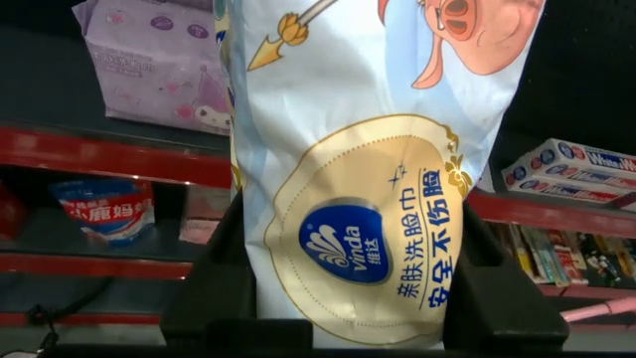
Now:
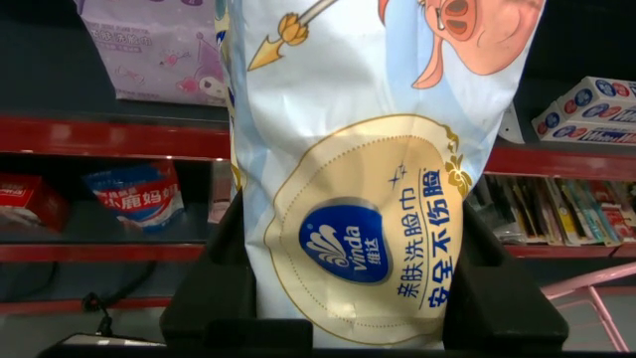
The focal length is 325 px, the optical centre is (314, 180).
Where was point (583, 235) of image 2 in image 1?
[538, 274]
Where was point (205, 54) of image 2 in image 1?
[206, 85]
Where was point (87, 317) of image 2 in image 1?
[30, 332]
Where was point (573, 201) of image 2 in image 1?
[531, 242]
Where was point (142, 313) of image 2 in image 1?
[92, 330]
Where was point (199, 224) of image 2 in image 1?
[168, 241]
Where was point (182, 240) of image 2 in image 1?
[149, 256]
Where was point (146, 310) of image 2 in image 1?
[97, 326]
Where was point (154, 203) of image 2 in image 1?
[124, 216]
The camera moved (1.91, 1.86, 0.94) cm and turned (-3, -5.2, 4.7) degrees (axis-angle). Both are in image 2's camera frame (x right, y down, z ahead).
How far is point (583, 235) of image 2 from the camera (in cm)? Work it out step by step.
In image 1: (538, 274)
Lens distortion: small
With the camera's turn undone = (538, 274) rotated by (3, 5.2, -4.7) degrees = (588, 241)
Parallax in y = 241 - 235 = 6 px, too small to triangulate
Depth ≈ 85.4 cm
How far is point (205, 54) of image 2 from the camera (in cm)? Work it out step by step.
In image 1: (206, 85)
Lens distortion: small
With the camera's turn undone = (206, 85) rotated by (3, 5.2, -4.7) degrees = (228, 77)
Parallax in x = 228 - 205 = 23 px
Pixels from centre = 228 - 314 = -86 px
Depth = (focal length · move right - pixels from centre · move ahead) / parallax = (325 · 1.91 - (-86) · 0.94) / 23 = (620.75 - (-80.84)) / 23 = 701.59 / 23 = 30.5 cm
